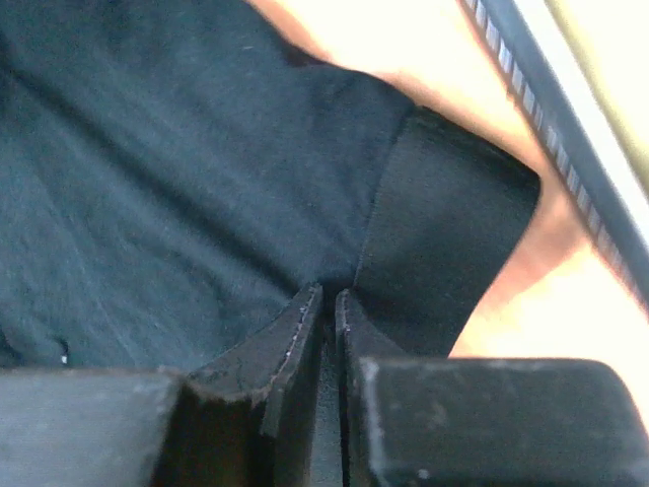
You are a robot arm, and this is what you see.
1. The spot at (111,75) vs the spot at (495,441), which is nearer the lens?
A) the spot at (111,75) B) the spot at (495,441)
B
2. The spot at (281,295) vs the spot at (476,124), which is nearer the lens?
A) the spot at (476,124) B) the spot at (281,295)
A
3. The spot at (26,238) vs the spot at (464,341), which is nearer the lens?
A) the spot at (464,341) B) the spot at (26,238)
A
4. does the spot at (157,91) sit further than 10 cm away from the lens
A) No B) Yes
B
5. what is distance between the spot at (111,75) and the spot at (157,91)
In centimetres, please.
1.8 cm
